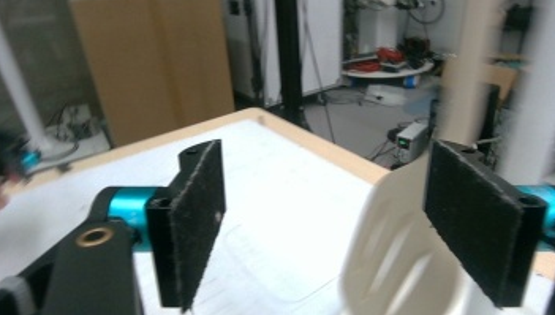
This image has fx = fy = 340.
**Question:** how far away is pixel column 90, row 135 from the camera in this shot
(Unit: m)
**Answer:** From where the picture was taken, pixel column 90, row 135 is about 2.155 m away.

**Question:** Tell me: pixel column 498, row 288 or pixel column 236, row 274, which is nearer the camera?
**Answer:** From the camera's viewpoint, the closer of pixel column 498, row 288 and pixel column 236, row 274 is pixel column 498, row 288.

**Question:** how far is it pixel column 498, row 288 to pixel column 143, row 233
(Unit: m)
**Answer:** The distance of pixel column 498, row 288 from pixel column 143, row 233 is about 0.075 m.

